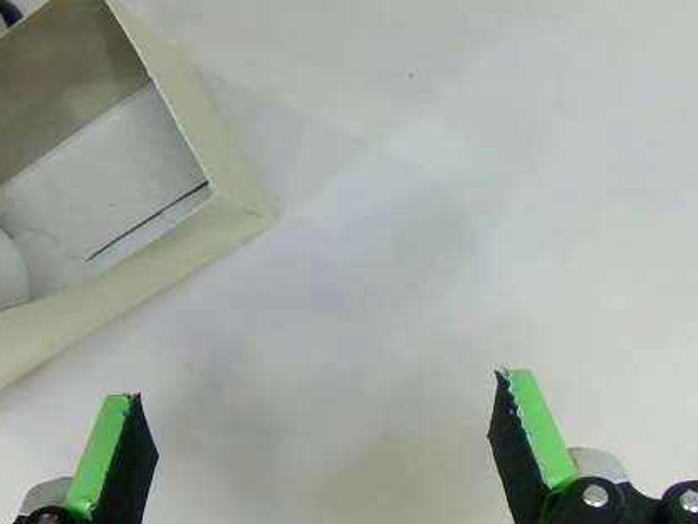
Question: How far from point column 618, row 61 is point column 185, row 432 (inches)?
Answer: Approximately 9.5 inches.

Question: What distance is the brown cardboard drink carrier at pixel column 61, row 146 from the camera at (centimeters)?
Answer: The brown cardboard drink carrier at pixel column 61, row 146 sits about 25.0 centimeters away.

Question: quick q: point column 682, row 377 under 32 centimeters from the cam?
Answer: Yes.

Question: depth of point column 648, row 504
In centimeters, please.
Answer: About 9.4 centimeters.

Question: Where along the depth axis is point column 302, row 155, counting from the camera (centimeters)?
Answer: I'd say 24.3 centimeters.

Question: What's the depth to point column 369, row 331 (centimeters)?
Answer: 23.8 centimeters, roughly.

